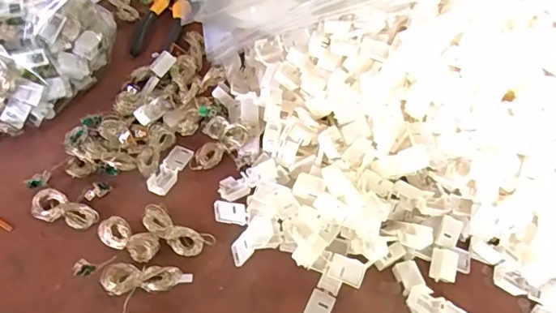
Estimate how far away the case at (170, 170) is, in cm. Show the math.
Endpoints: (188, 148), (151, 192)
Actual size ≈ 5.4 cm
Apparent size = √((188 - 151)² + (192 - 148)²) = 57 px
Focal length ≈ 470 px
Distance = focal length × actual size / apparent size = 470 × 5.4 / 57 = 44.5 cm
